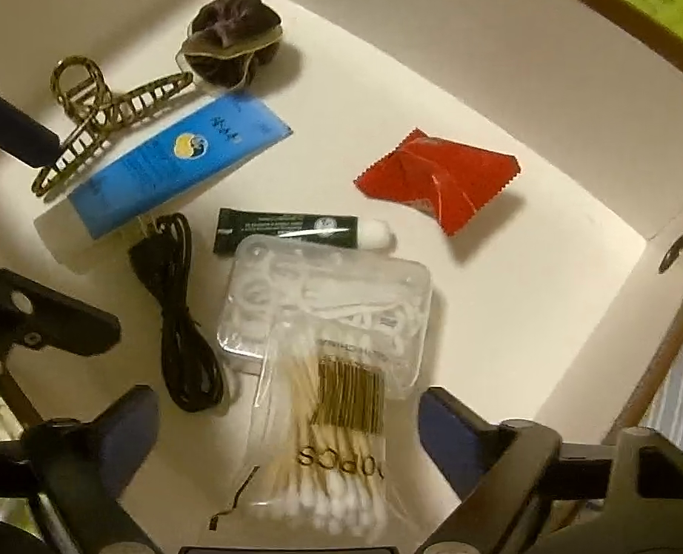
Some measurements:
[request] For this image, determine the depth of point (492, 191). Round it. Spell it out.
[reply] nine inches
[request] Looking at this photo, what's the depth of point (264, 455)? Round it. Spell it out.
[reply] six inches
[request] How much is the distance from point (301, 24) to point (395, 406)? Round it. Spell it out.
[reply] nine inches
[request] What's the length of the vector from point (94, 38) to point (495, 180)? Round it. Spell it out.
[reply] ten inches
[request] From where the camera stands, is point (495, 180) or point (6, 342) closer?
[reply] point (6, 342)
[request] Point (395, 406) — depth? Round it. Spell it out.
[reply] nine inches
